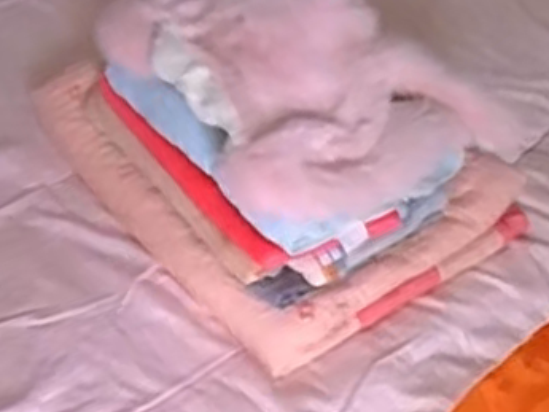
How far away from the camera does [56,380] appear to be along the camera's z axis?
38.20 inches

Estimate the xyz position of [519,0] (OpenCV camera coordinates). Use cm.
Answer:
(34.5, -29.1, 138.4)

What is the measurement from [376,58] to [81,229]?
1.282ft

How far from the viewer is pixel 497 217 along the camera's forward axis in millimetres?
1157

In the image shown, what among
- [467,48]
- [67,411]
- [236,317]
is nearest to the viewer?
[67,411]

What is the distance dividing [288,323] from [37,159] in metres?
0.383

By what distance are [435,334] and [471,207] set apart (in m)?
0.163

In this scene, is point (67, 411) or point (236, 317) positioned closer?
point (67, 411)

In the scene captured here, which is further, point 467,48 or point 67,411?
point 467,48

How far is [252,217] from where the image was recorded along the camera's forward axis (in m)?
0.985

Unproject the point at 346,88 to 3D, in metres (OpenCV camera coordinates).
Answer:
(0.075, -0.125, 1.022)

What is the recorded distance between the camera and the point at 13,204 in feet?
3.684

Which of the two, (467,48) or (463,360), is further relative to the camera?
(467,48)

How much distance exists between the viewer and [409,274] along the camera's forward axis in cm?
106.8

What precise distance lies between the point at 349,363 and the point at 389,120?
0.258 meters

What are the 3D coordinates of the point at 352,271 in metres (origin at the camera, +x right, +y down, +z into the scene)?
(0.081, 0.068, 1.038)

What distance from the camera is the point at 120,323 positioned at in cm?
102.7

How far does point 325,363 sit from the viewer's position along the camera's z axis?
103.3 cm

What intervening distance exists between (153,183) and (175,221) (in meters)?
0.054

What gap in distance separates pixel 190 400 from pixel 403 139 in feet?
1.123

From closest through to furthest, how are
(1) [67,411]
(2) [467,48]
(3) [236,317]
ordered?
(1) [67,411] < (3) [236,317] < (2) [467,48]

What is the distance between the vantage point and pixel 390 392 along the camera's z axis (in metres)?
1.016

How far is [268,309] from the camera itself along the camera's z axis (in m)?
1.025
